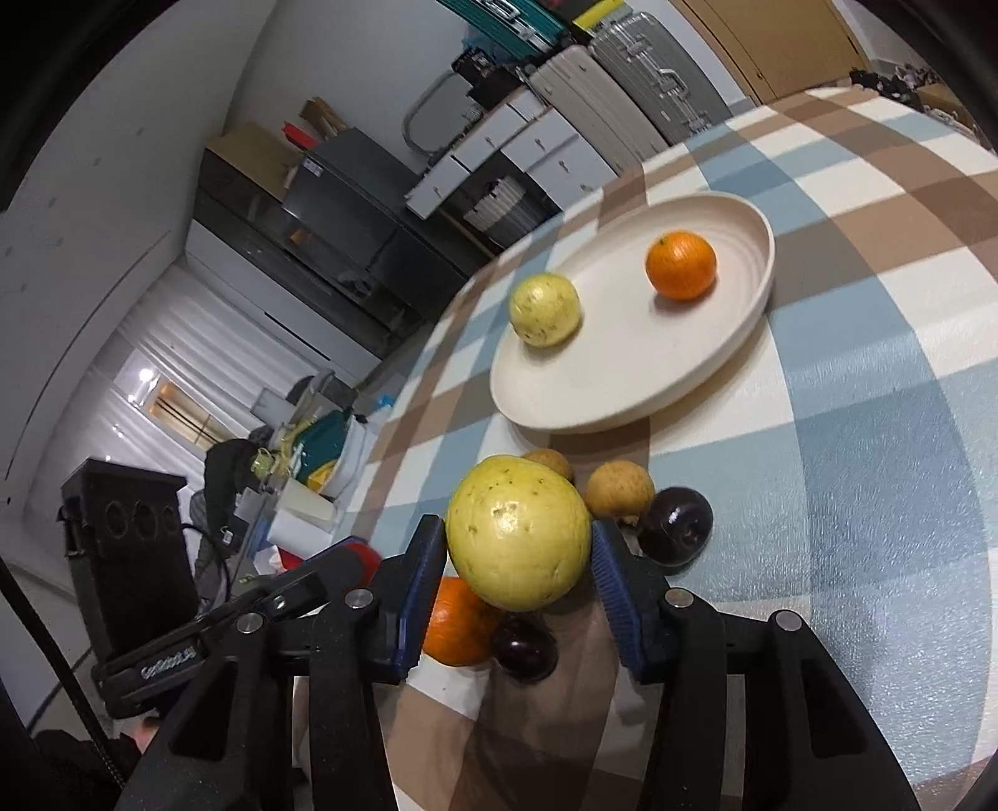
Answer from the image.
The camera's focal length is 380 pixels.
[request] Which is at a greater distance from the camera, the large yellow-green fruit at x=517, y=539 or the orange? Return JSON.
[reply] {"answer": "orange"}
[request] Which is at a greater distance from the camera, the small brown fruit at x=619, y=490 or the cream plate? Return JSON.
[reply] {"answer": "cream plate"}
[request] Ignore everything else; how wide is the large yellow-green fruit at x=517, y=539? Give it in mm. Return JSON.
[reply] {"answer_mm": 48}
